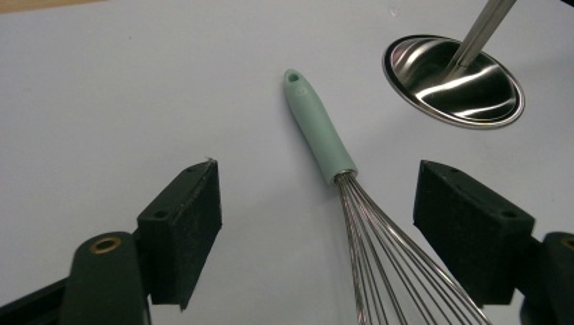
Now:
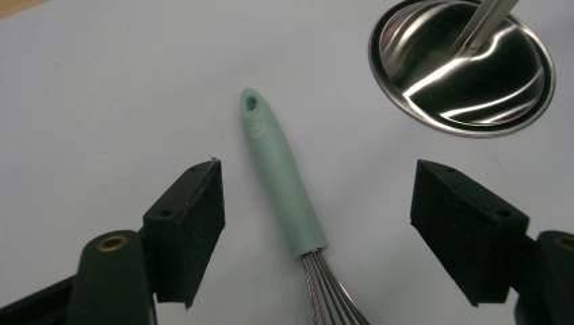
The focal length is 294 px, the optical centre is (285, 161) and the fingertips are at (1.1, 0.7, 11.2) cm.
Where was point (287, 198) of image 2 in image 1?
[323, 136]
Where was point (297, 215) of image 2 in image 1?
[331, 146]
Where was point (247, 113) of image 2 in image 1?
[289, 83]
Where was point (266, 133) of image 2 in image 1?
[307, 93]
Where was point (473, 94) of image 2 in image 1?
[465, 98]
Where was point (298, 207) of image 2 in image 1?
[332, 142]
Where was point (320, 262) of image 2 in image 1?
[353, 181]
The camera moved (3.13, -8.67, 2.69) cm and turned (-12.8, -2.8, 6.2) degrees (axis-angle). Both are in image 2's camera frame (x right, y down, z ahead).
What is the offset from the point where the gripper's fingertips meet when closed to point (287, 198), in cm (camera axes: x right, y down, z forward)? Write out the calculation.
In image 1: (323, 136)
Lens distortion: small
With the camera's turn undone = (323, 136) rotated by (12.8, 2.8, -6.2) degrees = (333, 62)
Parallax in y = 62 - 198 = -136 px
Pixels from centre = 62 - 161 = -99 px
Depth = (focal length · move down - pixels from centre · move ahead) / parallax = (294 · (-8.67) - (-99) · 2.69) / (-136) = (-2548.98 - (-266.31)) / (-136) = -2282.67 / (-136) = 16.8 cm
Right of the camera = (x - centre x) · depth / focal length = (287 - 285) · 16.8 / 294 = 0.1 cm
Down from the camera = (y - centre y) · depth / focal length = (198 - 161) · 16.8 / 294 = 2.1 cm
From the fingertips = (right, down, depth) - fingertips = (0.1, 2.1, 16.8) - (1.1, 0.7, 11.2) = (-1.0, 1.4, 5.6) cm
Between the fingers? no
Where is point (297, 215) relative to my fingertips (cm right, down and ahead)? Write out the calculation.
In image 1: (331, 146)
Lens distortion: small
With the camera's turn undone = (331, 146) rotated by (12.8, 2.8, -6.2) degrees = (342, 72)
Parallax in y = 72 - 215 = -143 px
Pixels from centre = 72 - 161 = -89 px
Depth = (focal length · move down - pixels from centre · move ahead) / parallax = (294 · (-8.67) - (-89) · 2.69) / (-143) = (-2548.98 - (-239.41)) / (-143) = -2309.57 / (-143) = 16.2 cm
Right of the camera = (x - centre x) · depth / focal length = (297 - 285) · 16.2 / 294 = 0.7 cm
Down from the camera = (y - centre y) · depth / focal length = (215 - 161) · 16.2 / 294 = 3.0 cm
From the fingertips = (right, down, depth) - fingertips = (0.7, 3.0, 16.2) - (1.1, 0.7, 11.2) = (-0.4, 2.3, 5.0) cm
Between the fingers? no
